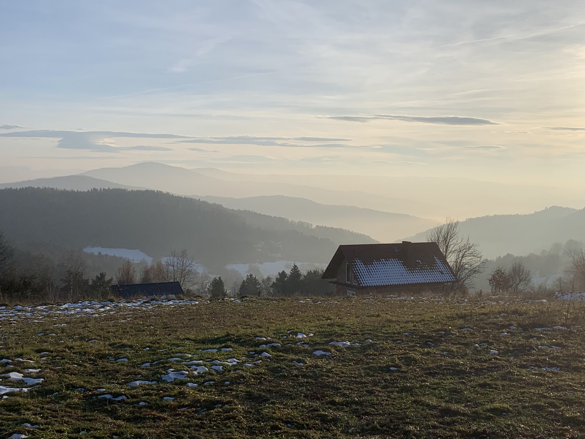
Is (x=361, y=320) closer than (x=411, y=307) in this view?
Yes

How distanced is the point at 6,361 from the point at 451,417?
887 cm

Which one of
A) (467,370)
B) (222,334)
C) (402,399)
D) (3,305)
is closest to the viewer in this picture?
(402,399)

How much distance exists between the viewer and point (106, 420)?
276 inches

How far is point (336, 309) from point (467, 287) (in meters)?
29.6

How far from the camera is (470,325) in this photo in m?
13.4

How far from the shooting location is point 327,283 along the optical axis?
56.9m

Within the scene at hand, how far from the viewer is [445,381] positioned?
870 cm

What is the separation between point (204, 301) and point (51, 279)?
177 ft

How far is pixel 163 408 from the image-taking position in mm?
7574

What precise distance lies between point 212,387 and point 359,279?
29.0 metres

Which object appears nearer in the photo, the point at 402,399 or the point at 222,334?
the point at 402,399

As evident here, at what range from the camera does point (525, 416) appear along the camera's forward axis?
6.98 m

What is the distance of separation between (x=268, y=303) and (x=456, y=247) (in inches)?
1369

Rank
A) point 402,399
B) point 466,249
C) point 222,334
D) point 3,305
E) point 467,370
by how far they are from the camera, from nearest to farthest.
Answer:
point 402,399 < point 467,370 < point 222,334 < point 3,305 < point 466,249

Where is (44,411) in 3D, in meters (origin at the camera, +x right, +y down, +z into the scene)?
(-3.77, 2.91, 7.18)

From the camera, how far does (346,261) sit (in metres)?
38.9

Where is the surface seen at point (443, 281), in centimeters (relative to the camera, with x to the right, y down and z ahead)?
(1217, 499, 3822)

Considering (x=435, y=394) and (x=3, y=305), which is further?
(x=3, y=305)

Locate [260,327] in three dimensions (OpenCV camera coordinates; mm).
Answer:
(-971, 3307, 14414)

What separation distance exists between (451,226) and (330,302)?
3204 centimetres

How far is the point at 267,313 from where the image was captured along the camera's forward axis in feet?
60.7

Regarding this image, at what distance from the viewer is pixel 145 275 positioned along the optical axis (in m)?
77.2
